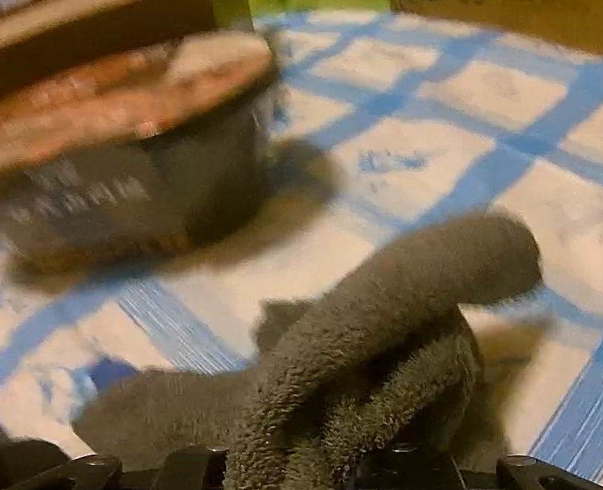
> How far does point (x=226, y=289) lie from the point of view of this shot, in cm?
~26.5 cm.
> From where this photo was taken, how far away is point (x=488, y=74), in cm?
~39.4 cm.
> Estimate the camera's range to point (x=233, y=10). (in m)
~0.425 m.
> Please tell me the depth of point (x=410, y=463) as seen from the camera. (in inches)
~3.5 in.
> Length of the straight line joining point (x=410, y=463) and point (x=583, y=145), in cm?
~28.3 cm.
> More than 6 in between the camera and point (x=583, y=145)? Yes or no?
Yes.
